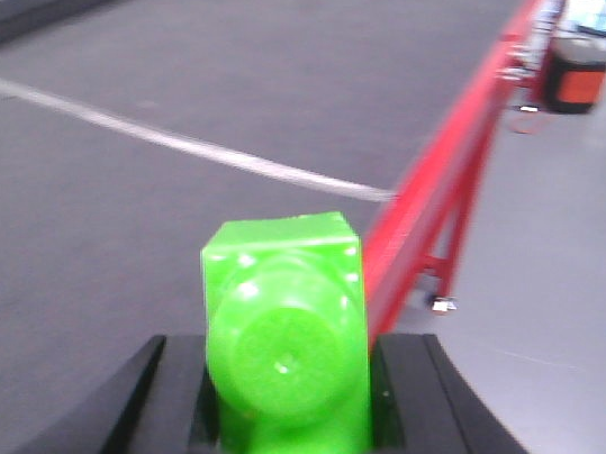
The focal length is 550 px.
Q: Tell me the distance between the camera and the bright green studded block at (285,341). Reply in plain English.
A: Its depth is about 9.7cm.
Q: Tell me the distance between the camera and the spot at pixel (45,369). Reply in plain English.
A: Its depth is about 46.1cm.
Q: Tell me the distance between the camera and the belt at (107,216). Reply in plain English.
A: Its depth is about 64.3cm.
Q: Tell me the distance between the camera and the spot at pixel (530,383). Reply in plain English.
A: Its depth is about 143.4cm.
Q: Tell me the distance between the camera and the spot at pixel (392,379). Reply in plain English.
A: Its depth is about 10.1cm.
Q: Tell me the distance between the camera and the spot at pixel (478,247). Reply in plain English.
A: Its depth is about 183.2cm.
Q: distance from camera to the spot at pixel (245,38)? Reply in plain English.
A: That's 109.5cm.
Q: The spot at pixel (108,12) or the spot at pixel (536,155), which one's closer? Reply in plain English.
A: The spot at pixel (108,12), I think.
